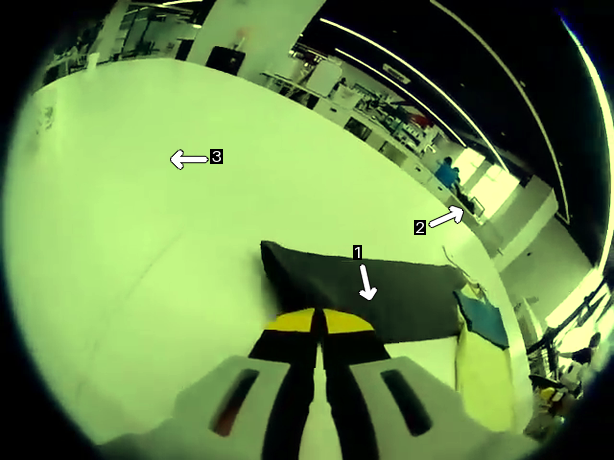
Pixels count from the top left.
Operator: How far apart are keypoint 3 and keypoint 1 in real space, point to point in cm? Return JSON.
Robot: {"result_cm": 32.0}
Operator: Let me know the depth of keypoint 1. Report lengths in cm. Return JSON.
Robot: {"result_cm": 21.6}
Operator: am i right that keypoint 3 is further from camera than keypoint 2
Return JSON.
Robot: {"result": false}
